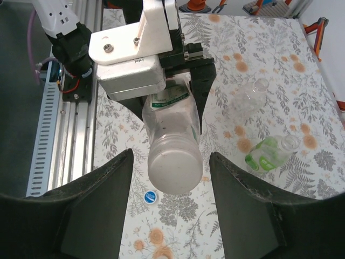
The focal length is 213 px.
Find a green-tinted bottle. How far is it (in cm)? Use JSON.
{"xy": [268, 154], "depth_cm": 43.4}
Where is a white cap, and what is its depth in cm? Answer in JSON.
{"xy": [173, 171], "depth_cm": 14.6}
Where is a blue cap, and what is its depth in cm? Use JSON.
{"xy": [151, 198], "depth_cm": 46.2}
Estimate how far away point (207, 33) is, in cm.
70.3
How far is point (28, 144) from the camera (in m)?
0.487
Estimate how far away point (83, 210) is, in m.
0.068
